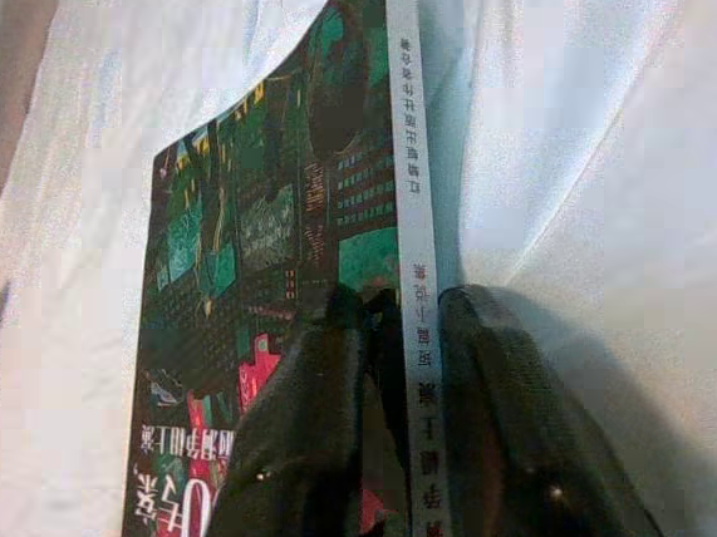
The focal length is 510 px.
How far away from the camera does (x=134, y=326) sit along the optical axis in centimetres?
23.9

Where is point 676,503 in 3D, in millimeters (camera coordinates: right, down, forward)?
(45, 33, 73)

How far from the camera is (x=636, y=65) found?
0.088 m

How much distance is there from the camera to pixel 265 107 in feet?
0.539

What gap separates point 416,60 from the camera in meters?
0.114

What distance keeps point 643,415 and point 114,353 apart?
239 mm

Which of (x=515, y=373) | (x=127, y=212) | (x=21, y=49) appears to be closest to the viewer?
(x=515, y=373)

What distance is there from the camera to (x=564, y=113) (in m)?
0.097

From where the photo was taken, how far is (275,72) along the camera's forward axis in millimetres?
165

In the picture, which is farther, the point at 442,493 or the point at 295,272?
the point at 295,272

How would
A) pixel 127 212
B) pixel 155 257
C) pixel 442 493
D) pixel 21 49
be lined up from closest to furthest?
1. pixel 442 493
2. pixel 155 257
3. pixel 127 212
4. pixel 21 49

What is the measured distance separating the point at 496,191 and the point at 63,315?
0.321 metres

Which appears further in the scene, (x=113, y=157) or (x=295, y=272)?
(x=113, y=157)

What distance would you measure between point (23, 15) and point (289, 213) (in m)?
0.993

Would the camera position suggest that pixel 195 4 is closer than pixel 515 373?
No

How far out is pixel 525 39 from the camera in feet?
0.346

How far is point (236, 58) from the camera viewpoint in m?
0.217

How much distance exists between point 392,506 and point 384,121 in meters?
0.076

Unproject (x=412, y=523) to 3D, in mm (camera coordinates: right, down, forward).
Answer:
(9, 44, 89)

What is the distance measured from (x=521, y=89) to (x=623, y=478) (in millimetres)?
75

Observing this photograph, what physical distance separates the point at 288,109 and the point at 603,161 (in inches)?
3.60

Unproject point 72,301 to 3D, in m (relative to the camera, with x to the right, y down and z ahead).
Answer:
(-0.181, 0.021, 0.326)

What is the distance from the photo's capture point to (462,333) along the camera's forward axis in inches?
3.23
